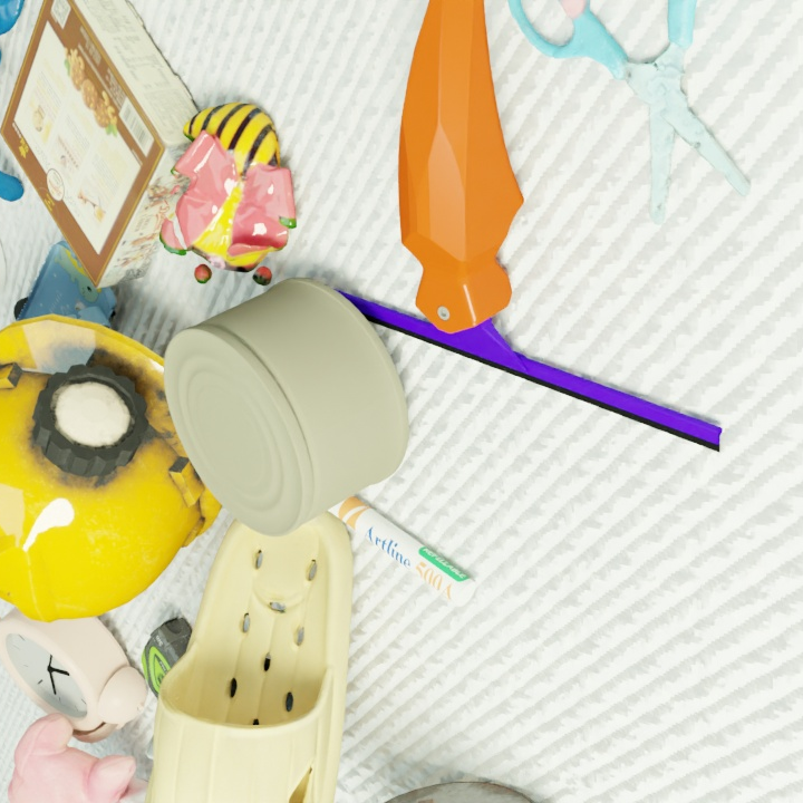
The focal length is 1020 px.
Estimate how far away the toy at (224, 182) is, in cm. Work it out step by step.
Endpoints: (255, 104), (256, 282)
Actual size ≈ 10.1 cm
Size in pixels = √((256 − 255)² + (282 − 104)²) = 178 px
Distance from the camera = focal length × actual size ÷ size in pixels = 1020 × 10.1 ÷ 178 = 57.9 cm
